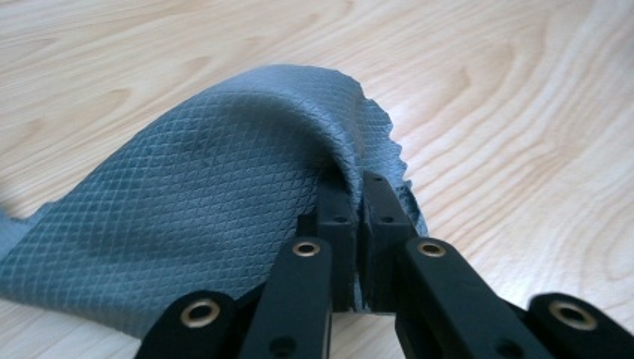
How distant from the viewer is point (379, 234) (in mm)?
77

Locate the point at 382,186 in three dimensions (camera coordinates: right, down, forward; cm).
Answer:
(1.9, 0.2, 9.7)

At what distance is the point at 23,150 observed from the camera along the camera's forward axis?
0.154 metres

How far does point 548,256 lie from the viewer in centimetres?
14.8

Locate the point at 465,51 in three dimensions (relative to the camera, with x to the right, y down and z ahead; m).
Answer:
(0.102, -0.088, 0.222)

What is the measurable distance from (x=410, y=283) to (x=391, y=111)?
5.39 inches

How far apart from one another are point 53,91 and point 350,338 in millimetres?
196

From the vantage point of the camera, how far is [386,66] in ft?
0.678

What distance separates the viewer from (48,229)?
9.8cm

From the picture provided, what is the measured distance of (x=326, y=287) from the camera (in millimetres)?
60

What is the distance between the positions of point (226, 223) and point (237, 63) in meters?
0.124

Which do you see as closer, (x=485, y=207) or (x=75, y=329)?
(x=75, y=329)

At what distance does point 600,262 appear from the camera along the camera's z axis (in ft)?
0.488

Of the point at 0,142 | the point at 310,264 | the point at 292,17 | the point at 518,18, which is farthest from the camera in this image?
the point at 518,18

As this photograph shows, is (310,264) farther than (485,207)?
No

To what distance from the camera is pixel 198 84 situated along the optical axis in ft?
0.608

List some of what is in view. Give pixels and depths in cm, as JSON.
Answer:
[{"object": "cloth", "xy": [225, 201], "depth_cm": 10.7}]

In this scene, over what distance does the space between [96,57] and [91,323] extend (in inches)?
5.98
